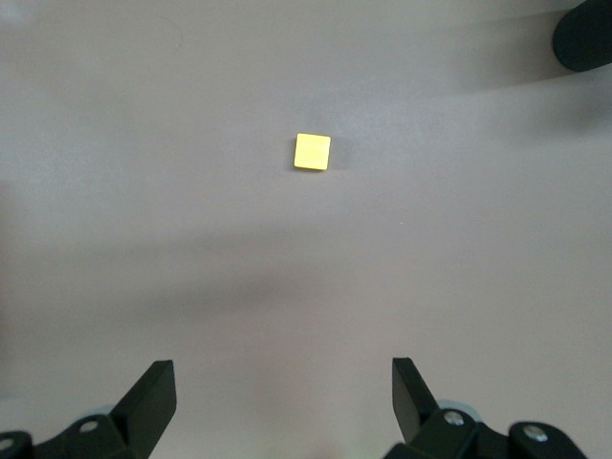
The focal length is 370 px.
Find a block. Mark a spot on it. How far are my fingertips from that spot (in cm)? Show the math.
Where the fingertips would meet: at (284, 365), depth ≈ 16.4 cm
Block: at (313, 151), depth ≈ 56.1 cm
Ahead = object depth - fingertip depth = 56.1 - 16.4 = 39.7 cm
Right of the fingertips ≈ 1.8 cm
Down from the fingertips ≈ -18.0 cm
Total distance = √(ahead² + right² + down²) = √(39.7² + 1.8² + (-18.0)²) = 43.6 cm
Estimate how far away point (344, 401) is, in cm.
66.8
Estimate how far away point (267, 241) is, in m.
0.623
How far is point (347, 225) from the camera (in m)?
0.618
